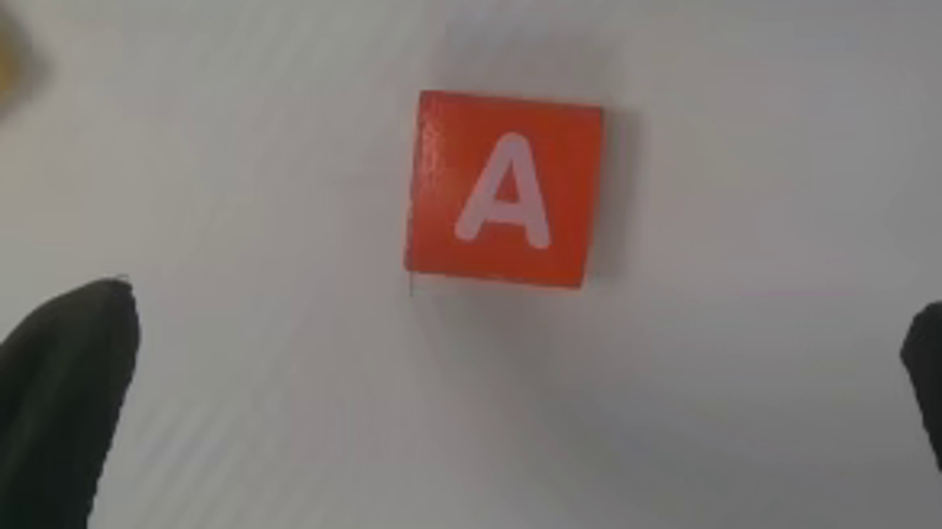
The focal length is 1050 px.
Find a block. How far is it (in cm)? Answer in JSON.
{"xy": [504, 188], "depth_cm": 17.0}
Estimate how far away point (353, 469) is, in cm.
19.8
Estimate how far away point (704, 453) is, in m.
0.19
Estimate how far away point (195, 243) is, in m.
0.19
